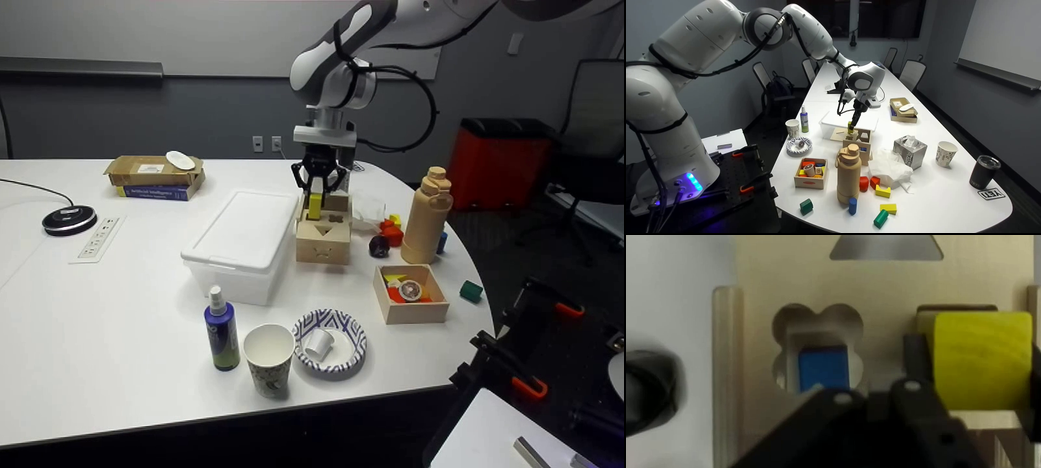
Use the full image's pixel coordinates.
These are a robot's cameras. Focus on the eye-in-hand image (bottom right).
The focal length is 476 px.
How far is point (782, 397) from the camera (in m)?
0.199
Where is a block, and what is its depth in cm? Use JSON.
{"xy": [982, 363], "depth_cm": 14.3}
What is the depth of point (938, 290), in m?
0.207
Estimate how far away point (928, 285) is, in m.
0.206
